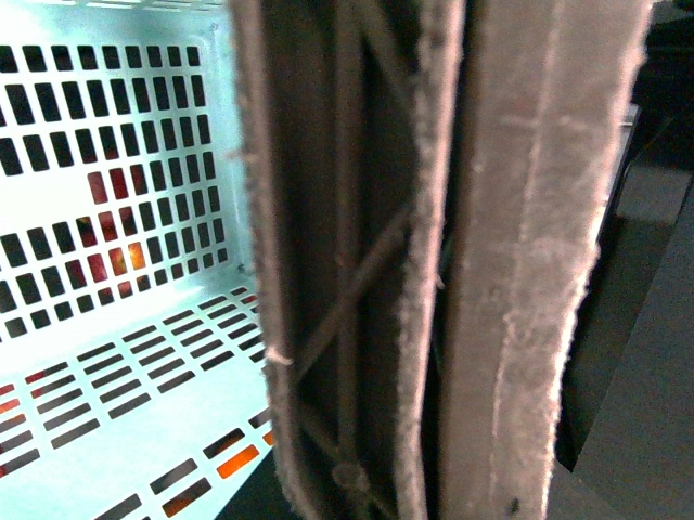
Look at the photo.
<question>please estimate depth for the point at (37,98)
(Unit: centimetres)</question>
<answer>24.4 centimetres</answer>
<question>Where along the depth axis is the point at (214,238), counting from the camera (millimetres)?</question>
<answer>352 millimetres</answer>
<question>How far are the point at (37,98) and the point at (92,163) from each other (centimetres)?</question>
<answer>4.4 centimetres</answer>
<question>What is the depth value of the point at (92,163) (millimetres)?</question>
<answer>273 millimetres</answer>
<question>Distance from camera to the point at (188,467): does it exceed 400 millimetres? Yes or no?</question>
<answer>no</answer>
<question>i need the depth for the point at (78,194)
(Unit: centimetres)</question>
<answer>27.4 centimetres</answer>
